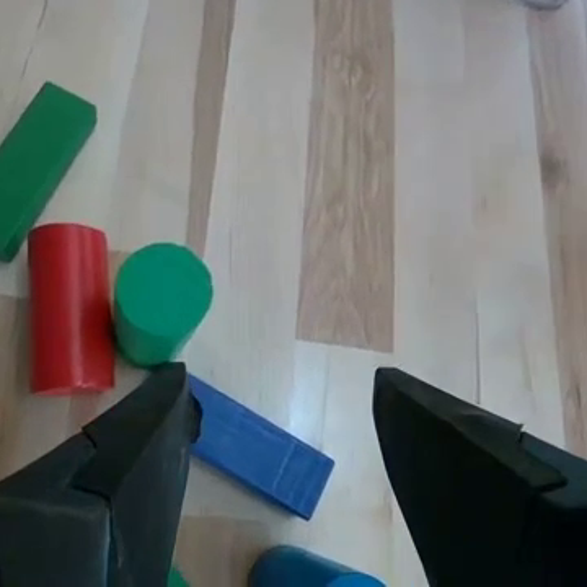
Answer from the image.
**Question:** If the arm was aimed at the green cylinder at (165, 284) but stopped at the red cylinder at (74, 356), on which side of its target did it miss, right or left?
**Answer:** left

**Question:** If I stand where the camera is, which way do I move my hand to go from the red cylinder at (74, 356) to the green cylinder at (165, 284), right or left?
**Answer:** right

